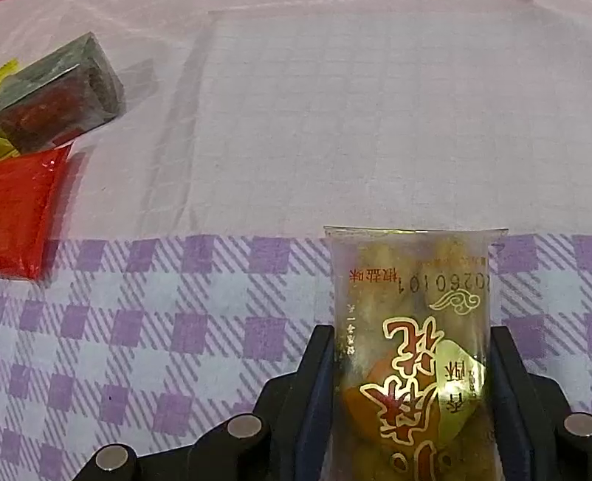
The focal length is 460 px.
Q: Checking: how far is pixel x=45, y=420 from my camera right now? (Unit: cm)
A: Approximately 13.7 cm.
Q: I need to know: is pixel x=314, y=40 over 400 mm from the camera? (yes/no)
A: No.
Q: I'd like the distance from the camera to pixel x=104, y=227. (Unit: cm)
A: Approximately 16.6 cm.
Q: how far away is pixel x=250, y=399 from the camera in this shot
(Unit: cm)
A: Approximately 12.6 cm.
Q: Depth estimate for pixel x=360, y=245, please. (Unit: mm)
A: Approximately 123 mm.
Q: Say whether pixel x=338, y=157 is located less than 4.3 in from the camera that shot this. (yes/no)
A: No.
